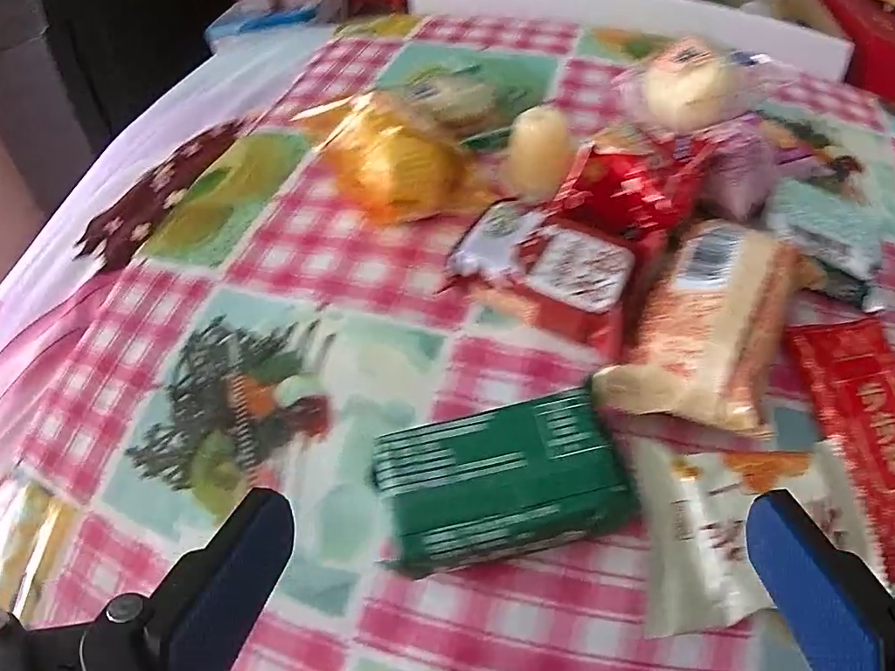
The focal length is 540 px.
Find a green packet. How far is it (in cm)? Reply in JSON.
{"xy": [530, 474], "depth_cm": 15.4}
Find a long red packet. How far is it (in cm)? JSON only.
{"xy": [866, 408], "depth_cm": 18.2}
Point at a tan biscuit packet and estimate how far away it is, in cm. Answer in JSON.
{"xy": [716, 313], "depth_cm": 18.0}
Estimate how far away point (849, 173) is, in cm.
29.2
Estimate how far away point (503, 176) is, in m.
0.27
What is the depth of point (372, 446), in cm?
18.6
